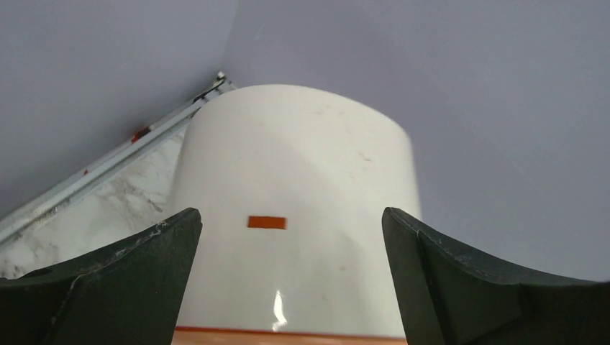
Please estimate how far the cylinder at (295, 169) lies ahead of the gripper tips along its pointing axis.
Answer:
48 mm
